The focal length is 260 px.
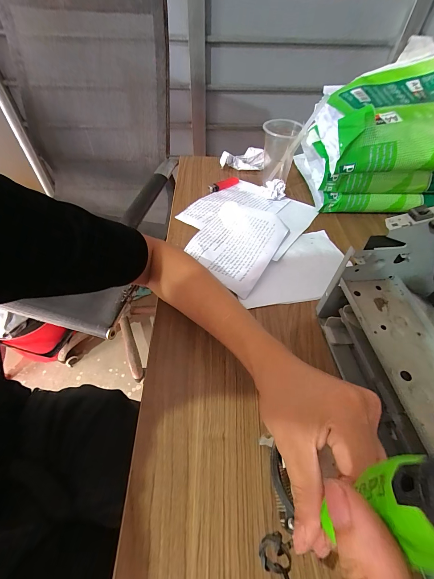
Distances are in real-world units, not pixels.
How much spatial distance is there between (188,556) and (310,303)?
0.323 m

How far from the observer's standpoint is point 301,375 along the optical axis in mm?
203

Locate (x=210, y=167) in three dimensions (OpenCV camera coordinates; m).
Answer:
(-0.015, -0.300, 0.650)

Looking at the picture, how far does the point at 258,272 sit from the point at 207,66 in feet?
2.953

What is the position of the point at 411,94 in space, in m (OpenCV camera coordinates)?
(0.348, -0.348, 0.471)

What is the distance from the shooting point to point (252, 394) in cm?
31.2

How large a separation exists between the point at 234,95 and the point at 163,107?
0.516m

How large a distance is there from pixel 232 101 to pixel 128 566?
1278mm

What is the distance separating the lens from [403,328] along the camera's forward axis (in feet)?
0.932

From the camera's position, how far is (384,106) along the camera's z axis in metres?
0.445

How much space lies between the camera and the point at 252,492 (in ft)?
0.842

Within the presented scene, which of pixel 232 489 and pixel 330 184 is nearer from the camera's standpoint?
pixel 232 489

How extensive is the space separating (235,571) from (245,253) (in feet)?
1.241

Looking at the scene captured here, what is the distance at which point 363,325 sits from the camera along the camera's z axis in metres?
0.282

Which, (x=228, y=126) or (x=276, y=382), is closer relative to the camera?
(x=276, y=382)

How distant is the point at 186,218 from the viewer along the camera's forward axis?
1.712 ft

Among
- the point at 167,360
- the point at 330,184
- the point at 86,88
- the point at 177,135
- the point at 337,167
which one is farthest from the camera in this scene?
the point at 177,135

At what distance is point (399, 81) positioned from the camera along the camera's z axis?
490 millimetres

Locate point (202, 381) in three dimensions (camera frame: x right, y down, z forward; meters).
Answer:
(-0.018, 0.113, 0.325)

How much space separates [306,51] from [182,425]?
1322 mm

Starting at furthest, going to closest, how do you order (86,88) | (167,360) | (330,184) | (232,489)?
(86,88), (330,184), (167,360), (232,489)

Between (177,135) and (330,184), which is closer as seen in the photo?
(330,184)

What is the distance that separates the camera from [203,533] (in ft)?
0.780
